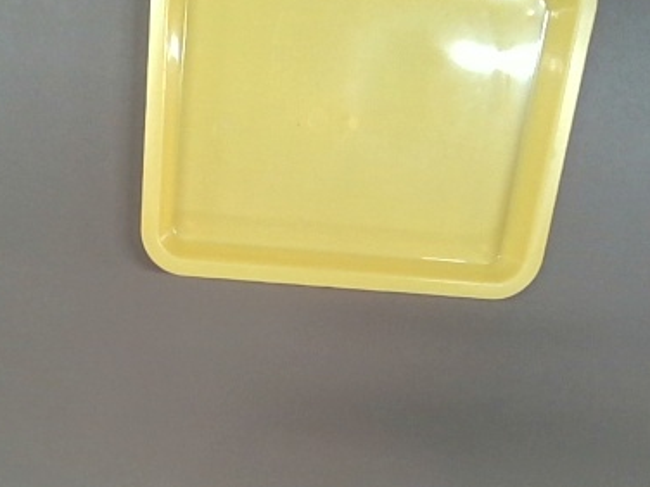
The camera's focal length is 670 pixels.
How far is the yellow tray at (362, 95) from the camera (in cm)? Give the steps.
Actual span ≈ 33.5 cm
Edges: (147, 93), (567, 129)
Apparent span = √((567 - 147)² + (129 - 93)²) = 422 px
Distance = focal length × actual span / apparent span = 670 × 33.5 / 422 = 53.2 cm
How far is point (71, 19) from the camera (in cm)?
52.4
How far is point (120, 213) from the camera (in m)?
0.567
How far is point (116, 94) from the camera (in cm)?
54.0
